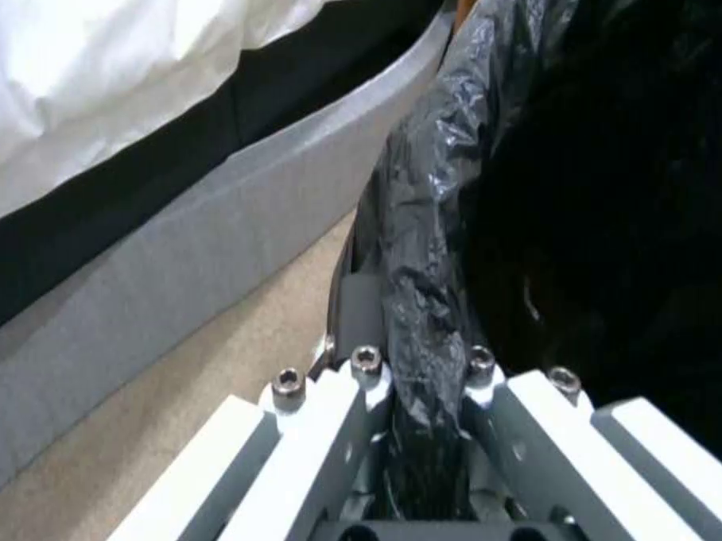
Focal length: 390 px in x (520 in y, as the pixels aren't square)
the spot at pixel [31, 108] camera depth ... 28.3 cm
the spot at pixel [103, 416] camera depth ... 51.8 cm
the spot at pixel [308, 197] camera depth ... 68.2 cm
the spot at pixel [227, 343] camera depth ... 60.5 cm
